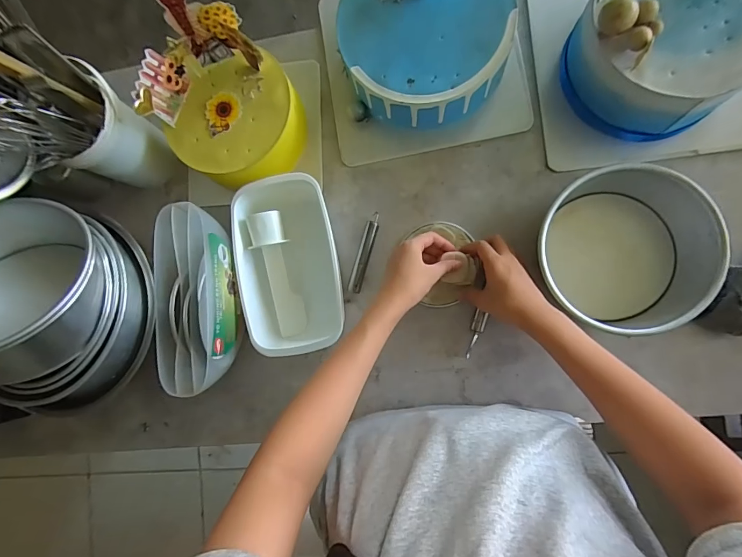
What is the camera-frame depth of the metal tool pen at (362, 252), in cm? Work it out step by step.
Opposite edges: (376, 212), (352, 294)
True span parallel to the image plane ≈ 11.9 cm
Span in the image = √((376 − 352)² + (294 − 212)²) = 85 px
Focal length ≈ 390 px
Depth = focal length × true span ÷ span in the image = 390 × 11.9 ÷ 85 = 54.6 cm
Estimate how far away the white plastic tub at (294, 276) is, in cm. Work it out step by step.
Opposite edges: (273, 175), (300, 355)
True span parallel to the image plane ≈ 24.8 cm
Span in the image = √((300 − 273)² + (355 − 175)²) = 182 px
Depth = focal length × true span ÷ span in the image = 390 × 24.8 ÷ 182 = 53.1 cm
